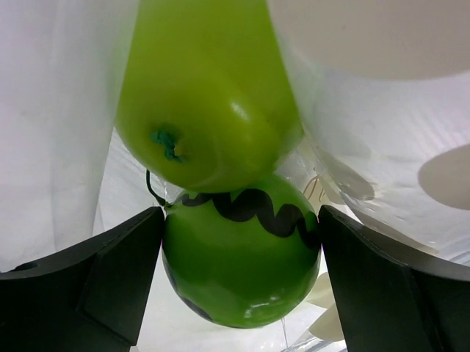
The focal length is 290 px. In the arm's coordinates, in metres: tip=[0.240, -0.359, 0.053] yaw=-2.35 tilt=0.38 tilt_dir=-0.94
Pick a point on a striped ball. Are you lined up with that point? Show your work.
Striped ball: pixel (238, 278)
Going straight down, the gripper lands at: (240, 213)
Offset right in the image ≈ -0.002 m
Offset up in the image ≈ -0.005 m
Image right, in the arm's axes = (cos(yaw), sin(yaw)) = (cos(-2.35), sin(-2.35)) = (-0.703, -0.711)
Image up, in the arm's axes = (-sin(yaw), cos(yaw)) = (0.711, -0.703)
Move = offset right * image right + offset up * image up = -0.002 * (-0.703, -0.711) + (-0.005) * (0.711, -0.703) = (-0.002, 0.005) m
Goal = tip + move = (0.240, -0.359) + (-0.002, 0.005) = (0.238, -0.354) m
Length of the move = sqrt((-0.002)^2 + 0.005^2) = 0.005 m
Lined up (within 0.02 m)? 0.005 < 0.02, so yes
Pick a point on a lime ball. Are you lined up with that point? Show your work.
Lime ball: pixel (205, 94)
Going straight down, the gripper lands at: (240, 213)
Offset right in the image ≈ -0.012 m
Offset up in the image ≈ 0.066 m
Image right, in the arm's axes = (cos(yaw), sin(yaw)) = (cos(-2.35), sin(-2.35)) = (-0.703, -0.711)
Image up, in the arm's axes = (-sin(yaw), cos(yaw)) = (0.711, -0.703)
Move = offset right * image right + offset up * image up = -0.012 * (-0.703, -0.711) + 0.066 * (0.711, -0.703) = (0.055, -0.038) m
Goal = tip + move = (0.240, -0.359) + (0.055, -0.038) = (0.295, -0.397) m
Length of the move = sqrt(0.055^2 + (-0.038)^2) = 0.067 m
Lined up (within 0.02 m)? 0.067 >= 0.02, so no
